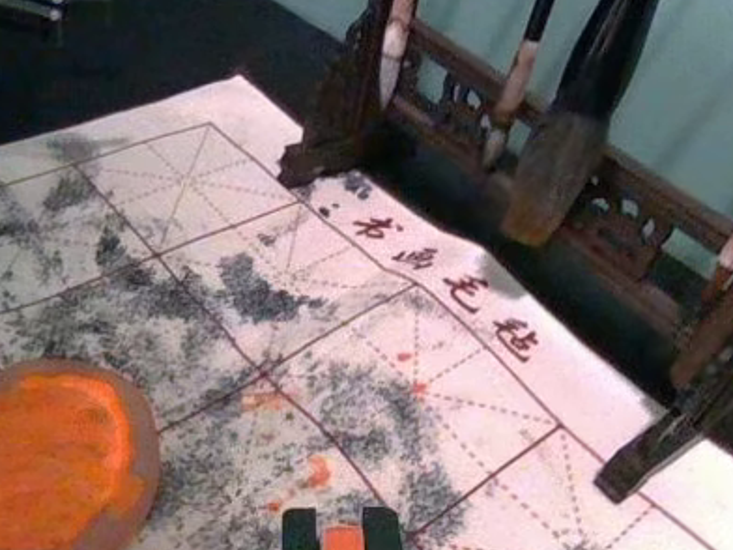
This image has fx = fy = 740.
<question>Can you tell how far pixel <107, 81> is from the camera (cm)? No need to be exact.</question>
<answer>around 51 cm</answer>
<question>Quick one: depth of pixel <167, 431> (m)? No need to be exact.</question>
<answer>around 0.31 m</answer>
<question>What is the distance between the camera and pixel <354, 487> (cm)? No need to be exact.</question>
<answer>around 30 cm</answer>
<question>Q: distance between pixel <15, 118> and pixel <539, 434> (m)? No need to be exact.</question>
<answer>around 0.37 m</answer>
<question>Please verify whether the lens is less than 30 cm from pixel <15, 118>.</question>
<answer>no</answer>
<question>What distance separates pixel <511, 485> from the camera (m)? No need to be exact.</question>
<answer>around 0.31 m</answer>
